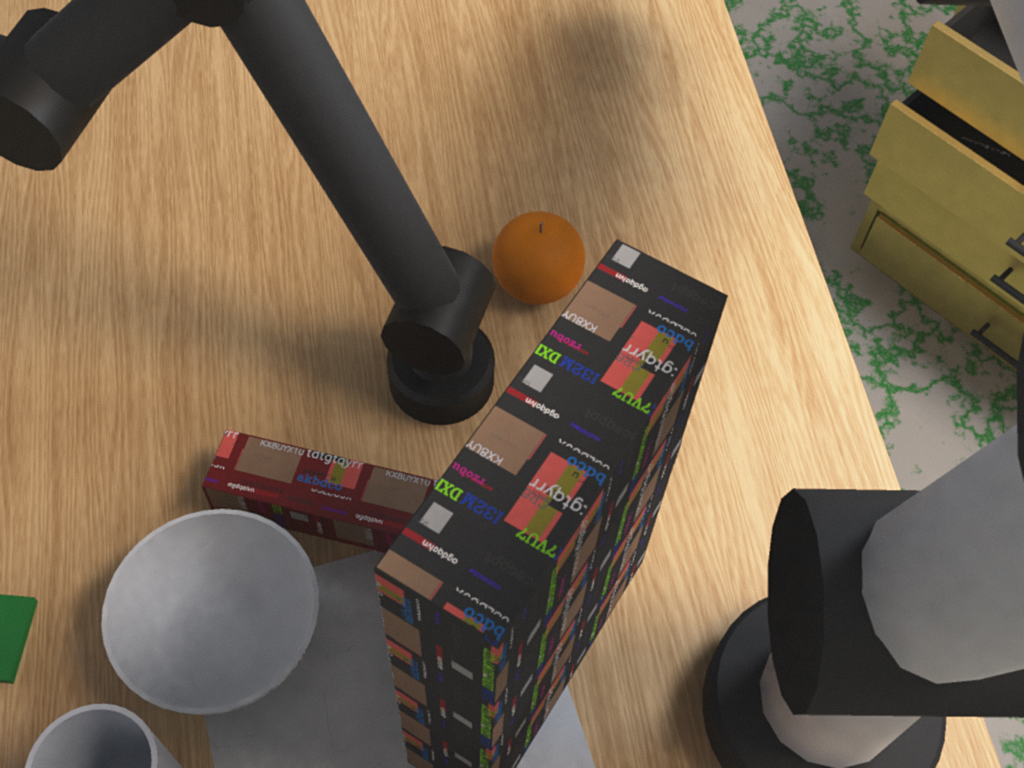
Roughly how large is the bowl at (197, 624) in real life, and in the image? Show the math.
Real size ≈ 13.0 cm
Edge pixels: (132, 690), (288, 534)
Size in the image = sqrt((288 - 132)^2 + (690 - 534)^2) = 221 px
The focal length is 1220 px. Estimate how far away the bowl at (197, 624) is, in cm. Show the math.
Distance = focal length * real size / size in the image = 1220 * 13.0 / 221 = 71.8 cm
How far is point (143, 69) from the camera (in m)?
1.03
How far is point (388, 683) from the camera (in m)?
0.77
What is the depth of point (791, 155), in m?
2.16
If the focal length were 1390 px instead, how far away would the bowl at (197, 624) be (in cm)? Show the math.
Distance = focal length * real size / size in the image = 1390 * 13.0 / 221 = 81.8 cm
